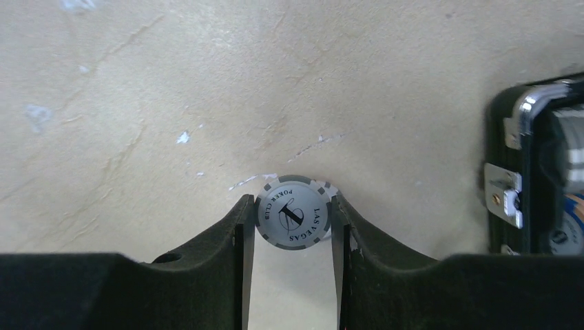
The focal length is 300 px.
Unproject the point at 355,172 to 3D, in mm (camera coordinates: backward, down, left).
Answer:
(-175, 2, -34)

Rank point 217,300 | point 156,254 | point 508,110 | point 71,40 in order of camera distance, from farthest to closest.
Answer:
point 156,254 → point 71,40 → point 508,110 → point 217,300

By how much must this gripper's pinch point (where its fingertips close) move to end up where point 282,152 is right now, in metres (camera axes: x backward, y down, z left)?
(-0.023, -0.025, 0.007)

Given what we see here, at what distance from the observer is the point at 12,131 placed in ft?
0.566

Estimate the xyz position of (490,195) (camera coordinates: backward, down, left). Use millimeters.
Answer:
(-156, 13, -101)

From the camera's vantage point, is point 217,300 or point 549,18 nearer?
point 217,300

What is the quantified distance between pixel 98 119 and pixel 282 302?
6.32 inches

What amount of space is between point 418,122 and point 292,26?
0.281 ft

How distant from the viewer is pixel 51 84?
16.5 cm

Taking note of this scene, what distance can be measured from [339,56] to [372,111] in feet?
0.114

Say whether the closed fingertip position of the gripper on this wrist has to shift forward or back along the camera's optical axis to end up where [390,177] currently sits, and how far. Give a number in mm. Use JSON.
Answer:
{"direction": "forward", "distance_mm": 25}

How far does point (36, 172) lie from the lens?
0.179 m

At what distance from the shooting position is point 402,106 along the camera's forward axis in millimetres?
164

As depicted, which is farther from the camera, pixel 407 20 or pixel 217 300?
pixel 407 20

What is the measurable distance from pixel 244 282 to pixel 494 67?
0.163 meters

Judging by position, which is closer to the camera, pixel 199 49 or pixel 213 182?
pixel 199 49

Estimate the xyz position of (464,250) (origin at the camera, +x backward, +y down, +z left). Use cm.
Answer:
(-18.7, 5.1, -10.5)

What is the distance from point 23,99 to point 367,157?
0.650ft

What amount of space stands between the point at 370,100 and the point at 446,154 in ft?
0.179

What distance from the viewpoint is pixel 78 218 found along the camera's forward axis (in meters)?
0.187

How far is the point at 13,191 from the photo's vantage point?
0.600 ft

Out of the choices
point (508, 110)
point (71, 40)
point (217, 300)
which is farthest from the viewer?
point (71, 40)

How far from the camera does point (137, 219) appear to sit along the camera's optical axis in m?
0.186

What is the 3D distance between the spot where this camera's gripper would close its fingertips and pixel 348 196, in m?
0.044

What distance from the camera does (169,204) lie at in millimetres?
183

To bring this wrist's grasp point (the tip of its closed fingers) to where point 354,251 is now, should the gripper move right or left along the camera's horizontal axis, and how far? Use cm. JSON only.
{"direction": "right", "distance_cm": 1.7}

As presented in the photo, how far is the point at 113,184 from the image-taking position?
18.0cm
